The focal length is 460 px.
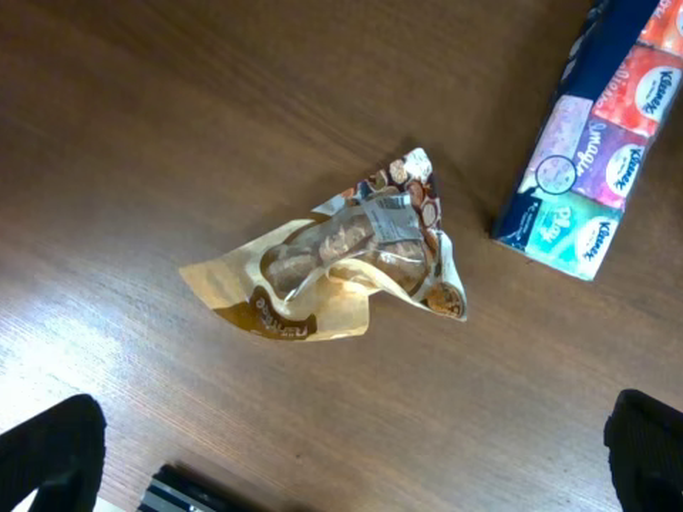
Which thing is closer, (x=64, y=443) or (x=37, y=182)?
(x=64, y=443)

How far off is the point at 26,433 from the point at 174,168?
0.362 metres

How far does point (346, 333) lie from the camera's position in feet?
1.115

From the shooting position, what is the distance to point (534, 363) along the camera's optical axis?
0.376 m

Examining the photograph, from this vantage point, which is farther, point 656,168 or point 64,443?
point 656,168

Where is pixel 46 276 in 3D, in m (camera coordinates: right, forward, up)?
(-0.266, 0.436, -0.019)

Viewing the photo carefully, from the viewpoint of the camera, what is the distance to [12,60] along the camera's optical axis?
425 mm

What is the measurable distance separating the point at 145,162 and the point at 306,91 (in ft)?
0.503

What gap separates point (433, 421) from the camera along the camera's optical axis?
39.3 cm

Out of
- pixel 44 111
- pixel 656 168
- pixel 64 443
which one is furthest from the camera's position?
pixel 44 111

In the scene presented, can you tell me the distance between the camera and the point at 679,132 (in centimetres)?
34.6

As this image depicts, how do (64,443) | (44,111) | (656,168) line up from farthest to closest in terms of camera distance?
(44,111)
(656,168)
(64,443)

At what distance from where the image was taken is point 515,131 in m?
0.365

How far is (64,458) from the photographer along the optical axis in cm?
8.3

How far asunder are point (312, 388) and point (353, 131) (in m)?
0.224

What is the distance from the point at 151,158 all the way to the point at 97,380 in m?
0.208

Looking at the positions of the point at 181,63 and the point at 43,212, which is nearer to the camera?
the point at 181,63

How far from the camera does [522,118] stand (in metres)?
0.363

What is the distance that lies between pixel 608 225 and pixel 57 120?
46.0 cm

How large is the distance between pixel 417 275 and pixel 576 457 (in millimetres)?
218

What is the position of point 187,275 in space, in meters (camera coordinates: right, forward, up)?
(-0.118, 0.366, -0.015)

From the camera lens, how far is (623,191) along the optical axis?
303mm

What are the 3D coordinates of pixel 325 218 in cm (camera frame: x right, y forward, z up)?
(-1.3, 38.5, 3.1)
